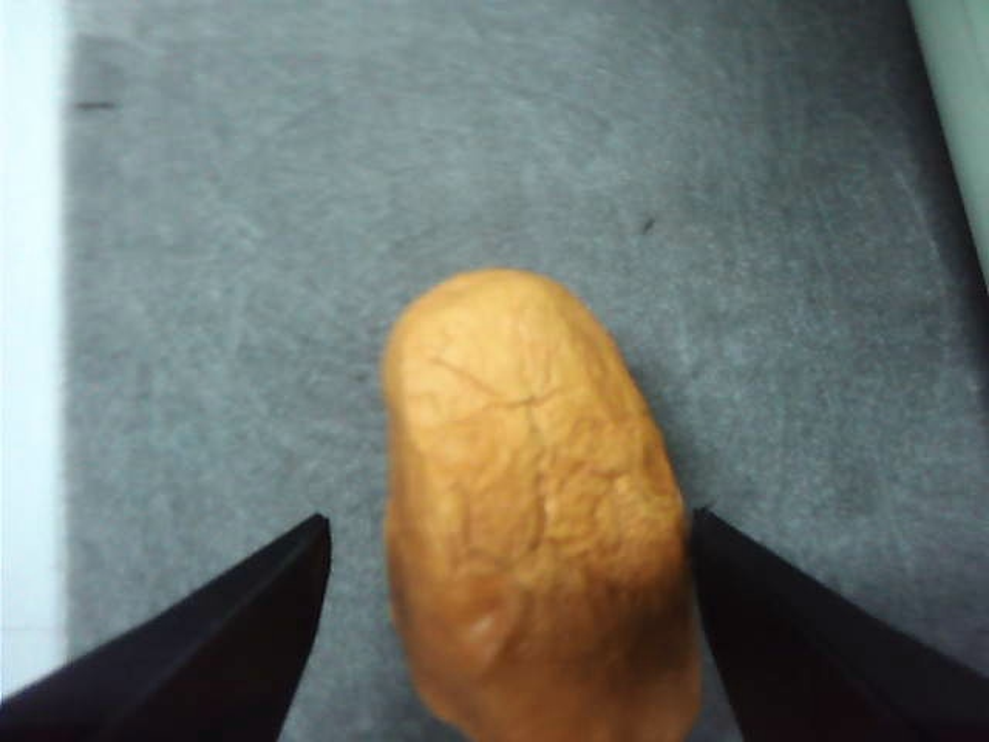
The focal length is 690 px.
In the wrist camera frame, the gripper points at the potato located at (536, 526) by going up.
